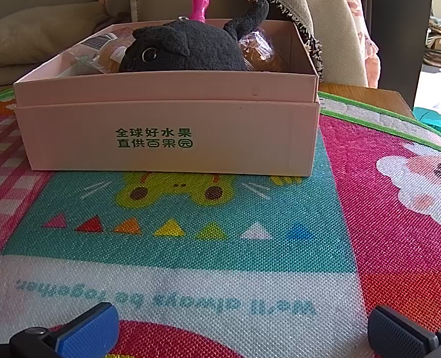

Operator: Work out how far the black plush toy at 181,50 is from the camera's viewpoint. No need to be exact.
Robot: Around 9 inches.
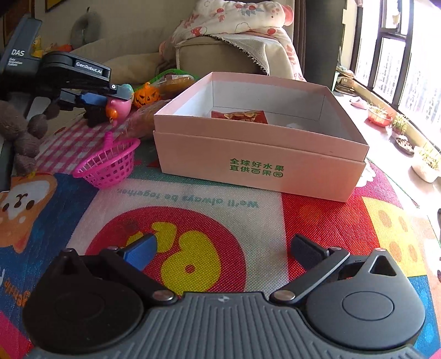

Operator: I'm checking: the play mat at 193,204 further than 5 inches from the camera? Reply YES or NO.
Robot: YES
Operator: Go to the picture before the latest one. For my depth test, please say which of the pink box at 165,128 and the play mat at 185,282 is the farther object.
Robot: The pink box, I'd say.
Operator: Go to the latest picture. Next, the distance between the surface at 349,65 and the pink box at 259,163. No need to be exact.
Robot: Straight line: 150 inches.
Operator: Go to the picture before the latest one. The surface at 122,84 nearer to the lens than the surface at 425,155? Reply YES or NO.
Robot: YES
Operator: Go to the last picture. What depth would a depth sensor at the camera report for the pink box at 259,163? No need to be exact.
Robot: Approximately 7 inches.
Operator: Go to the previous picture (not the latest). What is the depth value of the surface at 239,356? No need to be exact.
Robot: About 5 inches from the camera.
